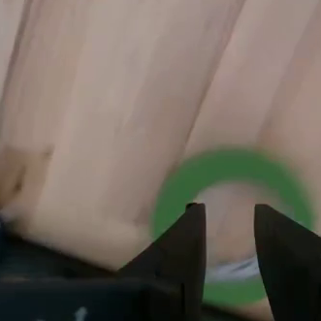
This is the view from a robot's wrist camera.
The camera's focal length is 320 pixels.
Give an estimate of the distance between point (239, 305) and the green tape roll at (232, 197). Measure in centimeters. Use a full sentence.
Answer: Point (239, 305) and the green tape roll at (232, 197) are 11 centimeters apart.
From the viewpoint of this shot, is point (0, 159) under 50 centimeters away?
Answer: yes
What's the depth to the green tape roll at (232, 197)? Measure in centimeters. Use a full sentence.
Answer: The z-distance from the camera to the green tape roll at (232, 197) is 26 centimeters.
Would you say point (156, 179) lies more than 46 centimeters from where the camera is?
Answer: no
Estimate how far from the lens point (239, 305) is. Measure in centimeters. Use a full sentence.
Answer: Looking through the camera, point (239, 305) is about 28 centimeters away.
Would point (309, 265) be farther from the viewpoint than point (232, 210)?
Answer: no
